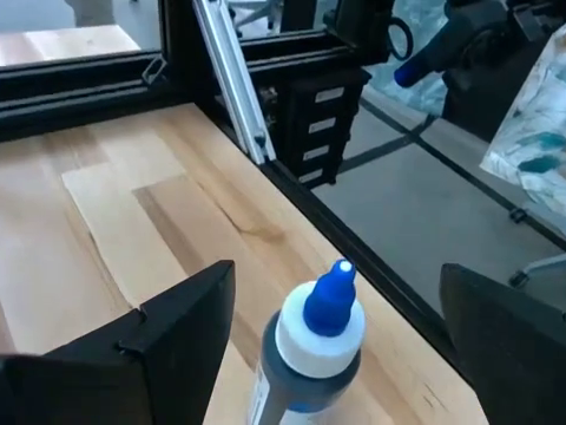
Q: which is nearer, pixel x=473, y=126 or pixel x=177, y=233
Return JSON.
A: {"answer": "pixel x=177, y=233"}
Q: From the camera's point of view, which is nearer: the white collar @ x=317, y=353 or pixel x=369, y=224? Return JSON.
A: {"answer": "white collar @ x=317, y=353"}
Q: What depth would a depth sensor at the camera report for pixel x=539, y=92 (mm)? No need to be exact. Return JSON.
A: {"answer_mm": 1798}
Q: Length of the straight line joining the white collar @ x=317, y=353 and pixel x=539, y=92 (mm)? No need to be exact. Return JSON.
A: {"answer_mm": 2202}
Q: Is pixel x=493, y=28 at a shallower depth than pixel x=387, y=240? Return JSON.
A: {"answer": true}
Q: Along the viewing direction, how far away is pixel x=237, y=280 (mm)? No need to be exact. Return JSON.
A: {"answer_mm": 235}
